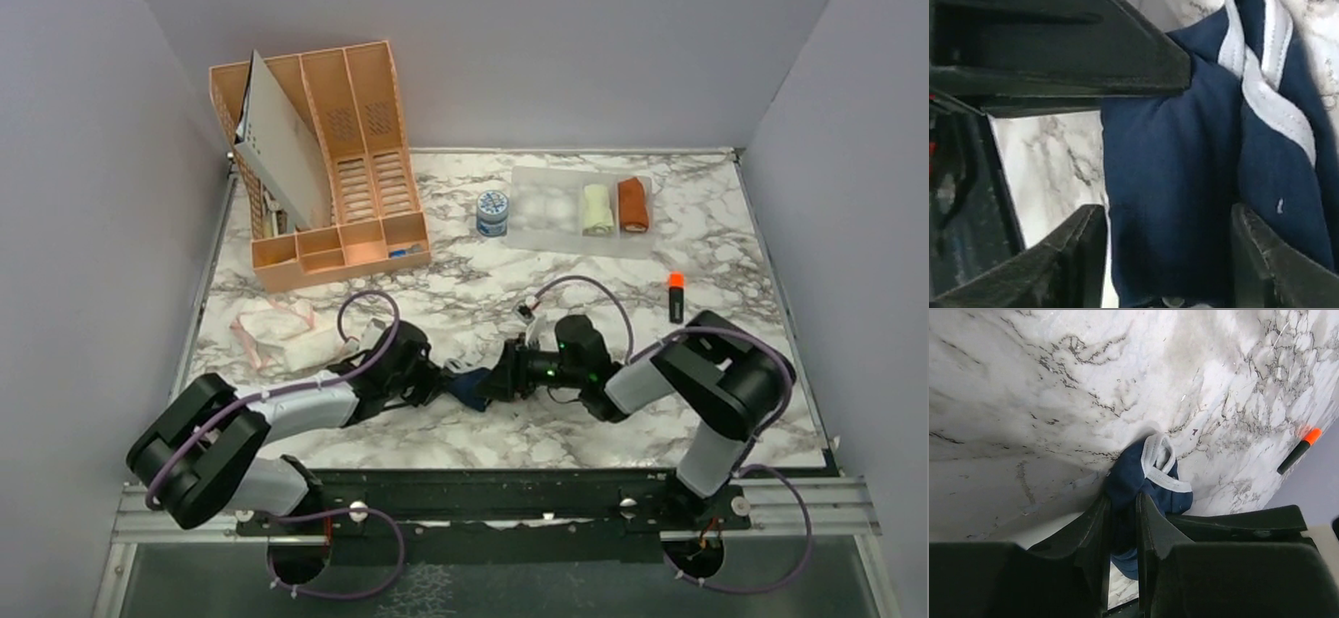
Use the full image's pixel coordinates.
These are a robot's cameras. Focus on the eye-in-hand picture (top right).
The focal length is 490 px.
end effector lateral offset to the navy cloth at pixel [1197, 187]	right: 0.9 cm
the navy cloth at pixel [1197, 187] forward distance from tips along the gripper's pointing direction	0.5 cm
